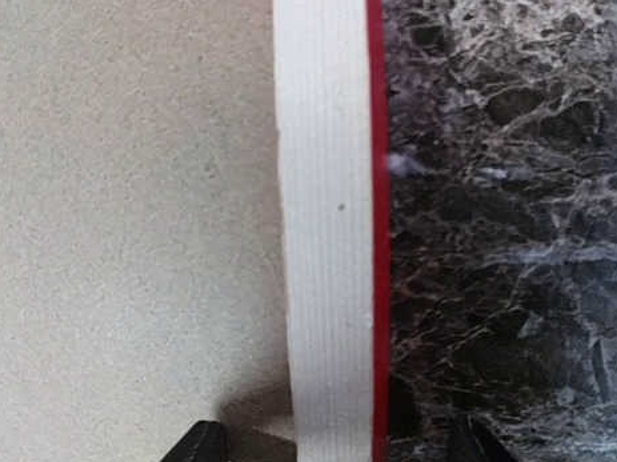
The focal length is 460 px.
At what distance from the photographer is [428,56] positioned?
8.2 cm

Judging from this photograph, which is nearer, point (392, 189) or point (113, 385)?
point (392, 189)

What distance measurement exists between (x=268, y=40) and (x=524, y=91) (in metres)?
0.053

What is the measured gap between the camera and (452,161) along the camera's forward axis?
8.4 cm

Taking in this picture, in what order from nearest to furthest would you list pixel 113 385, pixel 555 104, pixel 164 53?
1. pixel 555 104
2. pixel 164 53
3. pixel 113 385

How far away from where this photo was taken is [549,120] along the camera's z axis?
0.077m

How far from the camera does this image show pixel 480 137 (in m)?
0.082

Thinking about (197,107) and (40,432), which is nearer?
(197,107)

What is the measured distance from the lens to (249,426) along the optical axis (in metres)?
0.109

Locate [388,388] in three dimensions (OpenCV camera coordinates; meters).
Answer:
(0.018, 0.035, 0.098)

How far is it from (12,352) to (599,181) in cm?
18.3

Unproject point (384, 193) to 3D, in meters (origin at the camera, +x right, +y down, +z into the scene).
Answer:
(0.015, -0.007, 0.087)

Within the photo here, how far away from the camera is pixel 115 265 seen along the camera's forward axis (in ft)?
0.370

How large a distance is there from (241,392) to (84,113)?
0.268 feet

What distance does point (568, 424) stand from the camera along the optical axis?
0.285ft

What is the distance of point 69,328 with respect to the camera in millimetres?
124

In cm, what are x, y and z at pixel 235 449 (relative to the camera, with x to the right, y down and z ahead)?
(-2.0, 5.9, 11.3)

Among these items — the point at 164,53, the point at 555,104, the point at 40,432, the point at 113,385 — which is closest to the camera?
the point at 555,104

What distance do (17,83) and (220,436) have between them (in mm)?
114

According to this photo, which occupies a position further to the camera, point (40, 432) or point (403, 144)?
point (40, 432)

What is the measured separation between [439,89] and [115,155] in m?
0.078

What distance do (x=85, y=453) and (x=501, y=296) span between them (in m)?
0.144

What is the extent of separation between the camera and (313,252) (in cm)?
8.7
